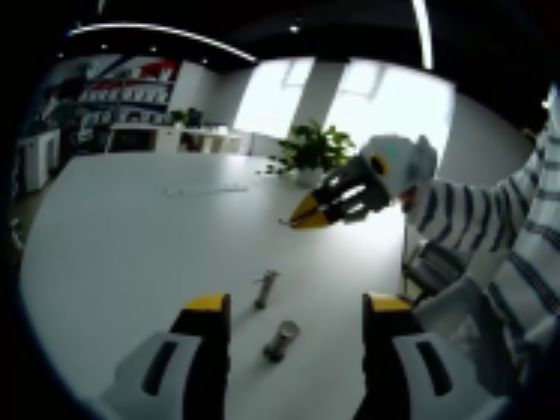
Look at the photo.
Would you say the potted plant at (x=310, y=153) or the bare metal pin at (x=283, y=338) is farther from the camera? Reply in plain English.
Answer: Probably the potted plant.
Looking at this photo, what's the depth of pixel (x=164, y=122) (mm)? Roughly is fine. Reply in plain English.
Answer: Depth: 3496 millimetres.
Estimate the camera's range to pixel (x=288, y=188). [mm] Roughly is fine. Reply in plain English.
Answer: The camera is 821 millimetres from pixel (x=288, y=188).
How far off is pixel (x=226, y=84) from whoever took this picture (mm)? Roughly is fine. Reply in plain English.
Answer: It's about 3955 millimetres away.
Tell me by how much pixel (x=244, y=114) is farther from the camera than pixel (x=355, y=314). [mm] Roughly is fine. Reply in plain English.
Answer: Around 3415 millimetres, I think.
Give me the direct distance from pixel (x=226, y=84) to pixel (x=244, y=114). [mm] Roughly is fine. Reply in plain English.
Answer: That's roughly 1534 millimetres.
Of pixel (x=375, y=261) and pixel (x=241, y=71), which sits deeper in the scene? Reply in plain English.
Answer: Pixel (x=241, y=71), it's more distant.
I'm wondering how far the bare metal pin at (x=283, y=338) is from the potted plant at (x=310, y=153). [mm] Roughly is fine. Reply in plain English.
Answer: 859 millimetres
